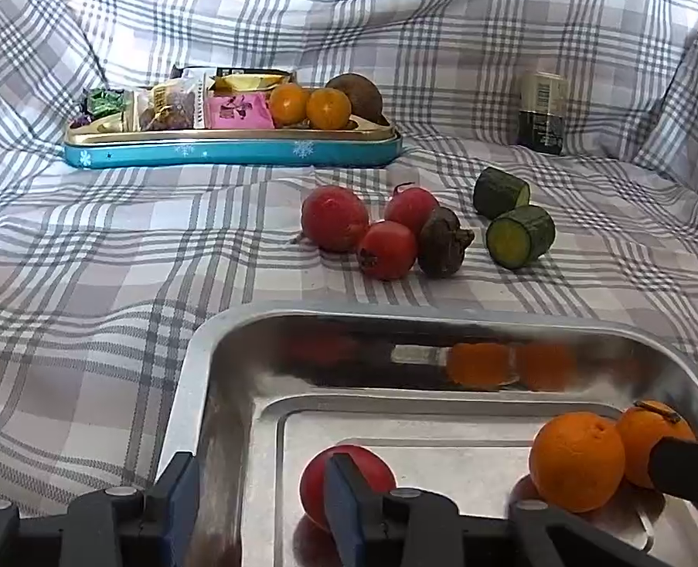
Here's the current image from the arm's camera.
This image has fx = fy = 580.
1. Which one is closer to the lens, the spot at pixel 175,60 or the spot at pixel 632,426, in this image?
From the camera's viewpoint, the closer of the spot at pixel 175,60 and the spot at pixel 632,426 is the spot at pixel 632,426.
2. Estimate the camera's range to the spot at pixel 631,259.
The spot at pixel 631,259 lies at roughly 38.1 centimeters from the camera.
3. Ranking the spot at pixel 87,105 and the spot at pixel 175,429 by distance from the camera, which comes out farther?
In this photo, of the spot at pixel 87,105 and the spot at pixel 175,429, the more distant one is the spot at pixel 87,105.
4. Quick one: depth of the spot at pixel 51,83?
By my estimate, the spot at pixel 51,83 is 51.5 centimeters from the camera.
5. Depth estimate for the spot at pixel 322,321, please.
The depth at the spot at pixel 322,321 is 26.0 centimeters.
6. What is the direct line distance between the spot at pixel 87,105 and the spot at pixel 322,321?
As the crow flies, the spot at pixel 87,105 to the spot at pixel 322,321 is 35.4 centimeters.
